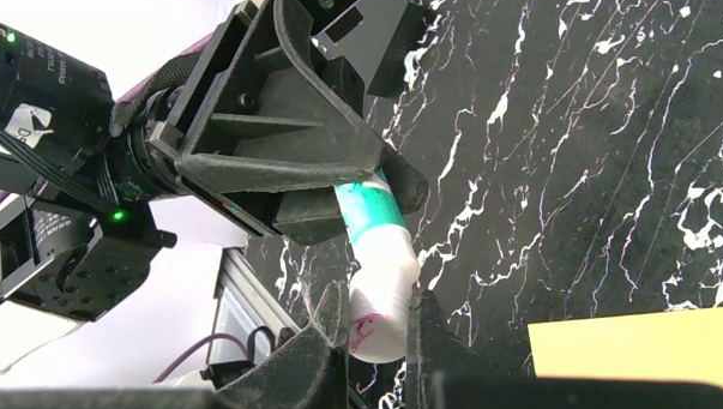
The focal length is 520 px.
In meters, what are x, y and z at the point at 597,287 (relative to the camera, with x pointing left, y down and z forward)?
(-0.173, 0.060, 0.362)

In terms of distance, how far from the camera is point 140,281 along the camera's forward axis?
0.322 m

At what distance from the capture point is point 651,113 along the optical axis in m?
0.337

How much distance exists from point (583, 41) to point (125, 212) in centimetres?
33.3

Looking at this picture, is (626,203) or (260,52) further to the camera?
(626,203)

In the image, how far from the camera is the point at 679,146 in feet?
1.056

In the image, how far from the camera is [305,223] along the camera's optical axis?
0.224 meters

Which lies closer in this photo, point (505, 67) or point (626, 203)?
point (626, 203)

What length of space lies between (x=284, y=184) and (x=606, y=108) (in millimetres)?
270

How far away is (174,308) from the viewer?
85.6 cm

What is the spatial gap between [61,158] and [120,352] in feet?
2.176

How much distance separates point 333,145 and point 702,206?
0.255m

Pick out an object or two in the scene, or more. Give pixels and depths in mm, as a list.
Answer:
- glue stick (378, 269): 148 mm

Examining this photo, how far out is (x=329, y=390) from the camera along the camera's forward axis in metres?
0.078

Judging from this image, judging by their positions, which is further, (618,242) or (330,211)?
(618,242)

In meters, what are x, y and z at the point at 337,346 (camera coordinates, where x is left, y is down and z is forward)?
(0.004, 0.027, 0.097)

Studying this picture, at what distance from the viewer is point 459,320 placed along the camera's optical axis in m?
0.466

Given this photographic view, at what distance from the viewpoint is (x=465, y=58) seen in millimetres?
473
